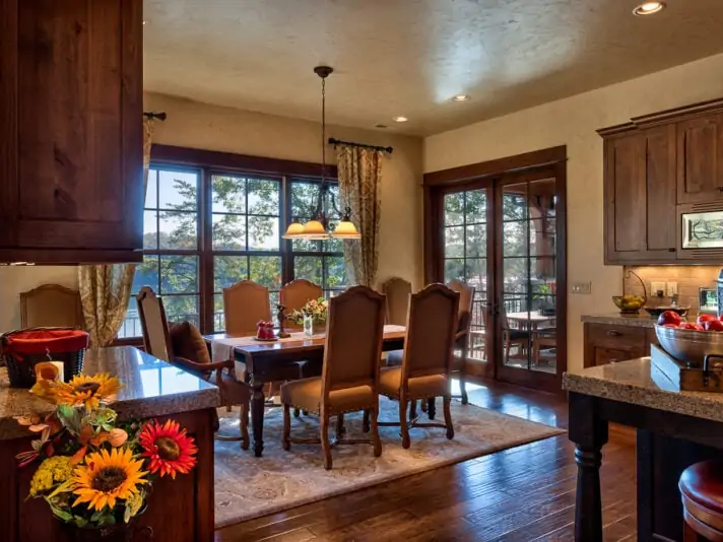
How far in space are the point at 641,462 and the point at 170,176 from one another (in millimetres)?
4444

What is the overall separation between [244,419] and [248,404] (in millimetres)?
105

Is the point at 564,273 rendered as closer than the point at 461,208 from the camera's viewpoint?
Yes

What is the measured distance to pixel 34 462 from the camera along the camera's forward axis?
4.65ft

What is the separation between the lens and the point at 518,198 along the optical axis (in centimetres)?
590

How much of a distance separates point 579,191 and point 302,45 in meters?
2.88

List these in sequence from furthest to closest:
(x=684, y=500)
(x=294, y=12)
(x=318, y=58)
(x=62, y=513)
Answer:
(x=318, y=58), (x=294, y=12), (x=684, y=500), (x=62, y=513)

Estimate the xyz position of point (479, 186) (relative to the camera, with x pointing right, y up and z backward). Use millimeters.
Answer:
(1311, 941, -6284)

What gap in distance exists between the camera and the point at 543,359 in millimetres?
5647

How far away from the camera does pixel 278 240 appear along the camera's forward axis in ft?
19.1

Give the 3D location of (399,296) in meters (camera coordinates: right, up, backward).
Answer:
(0.43, -0.30, -6.45)

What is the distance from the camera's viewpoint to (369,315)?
350cm

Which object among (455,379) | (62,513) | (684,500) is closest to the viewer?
(62,513)

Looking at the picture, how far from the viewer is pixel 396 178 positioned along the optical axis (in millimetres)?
6624

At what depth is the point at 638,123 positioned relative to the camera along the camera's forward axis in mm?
4336

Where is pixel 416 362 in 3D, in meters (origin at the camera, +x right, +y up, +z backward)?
(0.38, -0.63, -3.85)

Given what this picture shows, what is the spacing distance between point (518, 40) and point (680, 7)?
3.13 feet

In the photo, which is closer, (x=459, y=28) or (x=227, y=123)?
(x=459, y=28)

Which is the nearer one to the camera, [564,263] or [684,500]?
[684,500]

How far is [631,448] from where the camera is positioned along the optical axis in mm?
3842

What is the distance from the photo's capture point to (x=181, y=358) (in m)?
3.65

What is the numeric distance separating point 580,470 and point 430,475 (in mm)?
1665

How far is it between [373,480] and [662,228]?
282 centimetres
